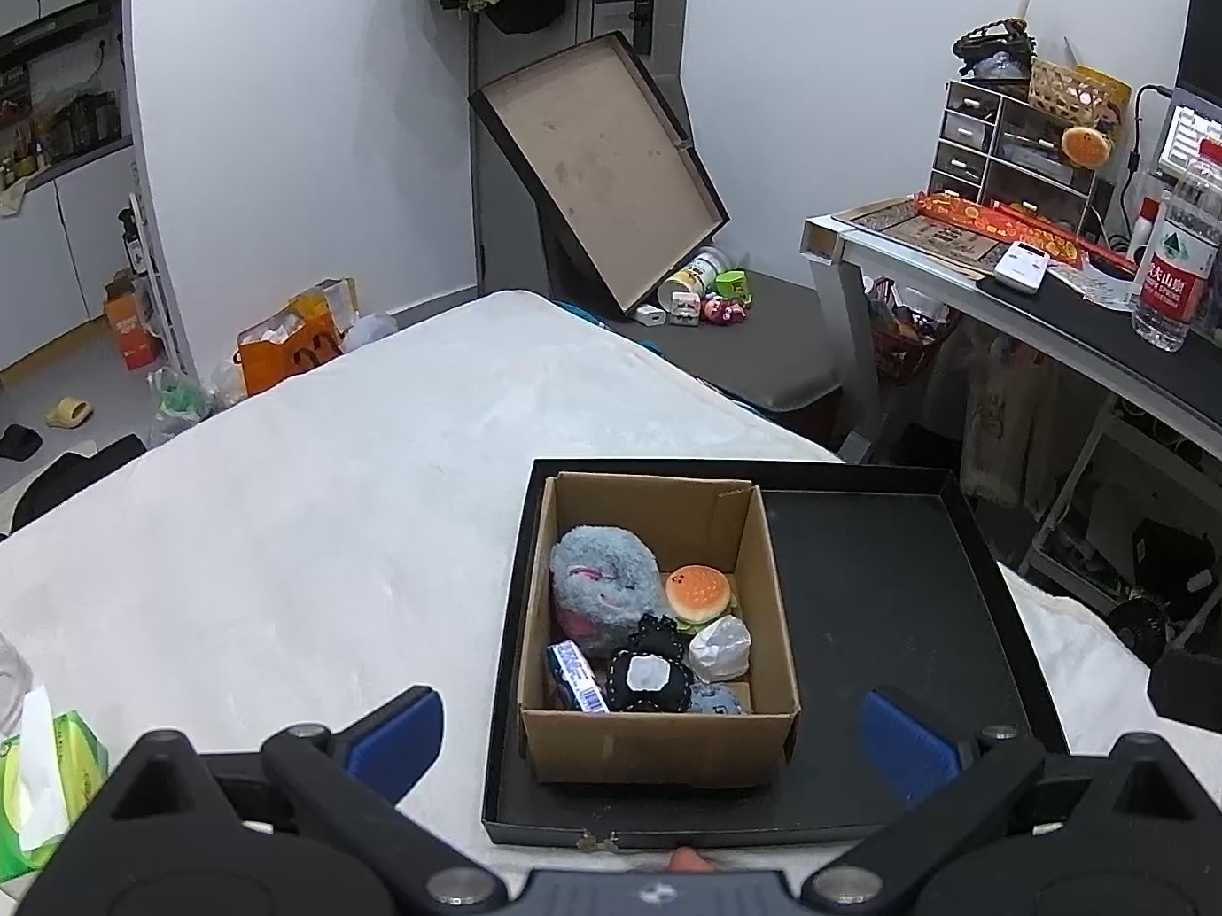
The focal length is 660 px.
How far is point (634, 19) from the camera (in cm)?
104.2
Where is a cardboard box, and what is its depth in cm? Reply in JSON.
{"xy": [689, 522], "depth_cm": 50.1}
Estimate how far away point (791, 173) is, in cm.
103.0
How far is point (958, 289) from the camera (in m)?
0.523
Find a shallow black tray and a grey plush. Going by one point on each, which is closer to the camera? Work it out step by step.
Shallow black tray: at (896, 593), depth ≈ 53.8 cm
Grey plush: at (601, 570), depth ≈ 44.3 cm
Comparison: 44.3 < 53.8
Closer: grey plush
